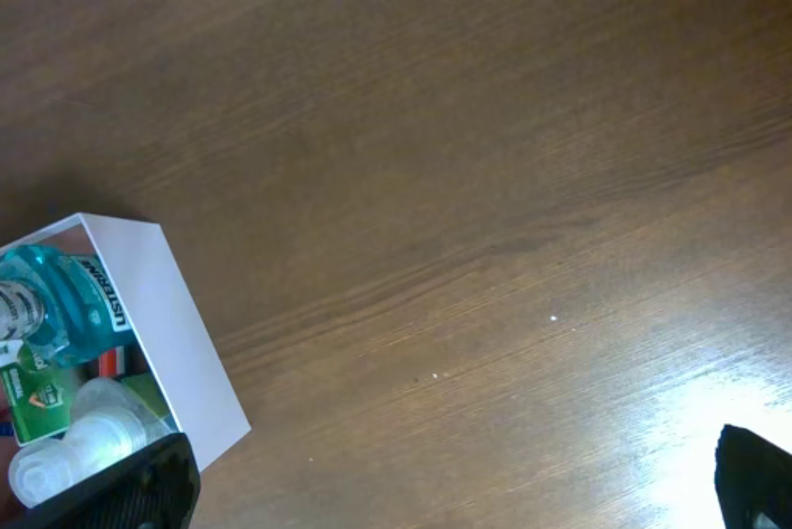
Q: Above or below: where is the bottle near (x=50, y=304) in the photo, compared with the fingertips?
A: above
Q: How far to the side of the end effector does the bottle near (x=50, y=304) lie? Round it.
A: left: 9 in
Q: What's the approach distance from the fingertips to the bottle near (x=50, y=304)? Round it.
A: 7 in
